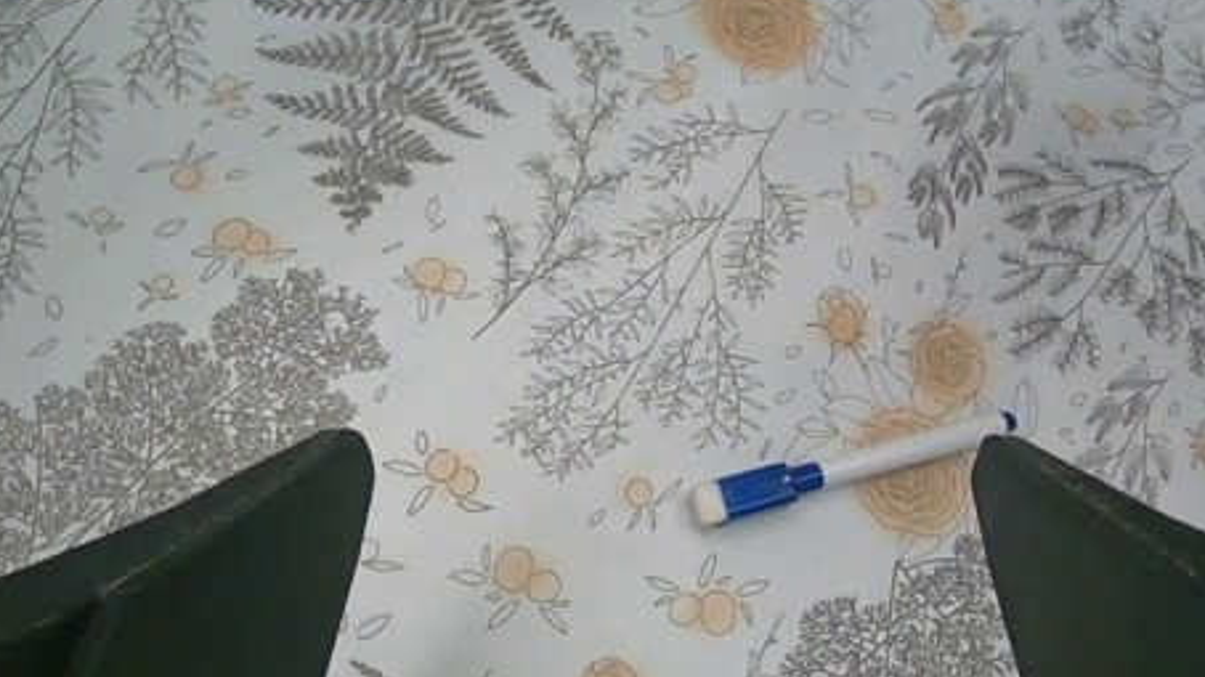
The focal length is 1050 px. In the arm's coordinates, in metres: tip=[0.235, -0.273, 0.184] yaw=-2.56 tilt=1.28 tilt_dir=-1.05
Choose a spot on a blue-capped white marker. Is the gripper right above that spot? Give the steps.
Blue-capped white marker: at (768, 487)
Going straight down, the gripper lands at: (554, 607)
Gap right in the image ~ 0.060 m
Gap up in the image ~ 0.035 m
Image right, in the arm's axes = (cos(yaw), sin(yaw)) = (cos(-2.56), sin(-2.56)) = (-0.836, -0.549)
Image up, in the arm's axes = (-sin(yaw), cos(yaw)) = (0.549, -0.836)
Move = gap right * image right + gap up * image up = 0.060 * (-0.836, -0.549) + 0.035 * (0.549, -0.836) = (-0.031, -0.062) m
Goal = tip + move = (0.235, -0.273) + (-0.031, -0.062) = (0.204, -0.335) m
Distance to move = sqrt((-0.031)**2 + (-0.062)**2) = 0.069 m
Lined up (within 0.02 m)? 0.069 >= 0.02, so no
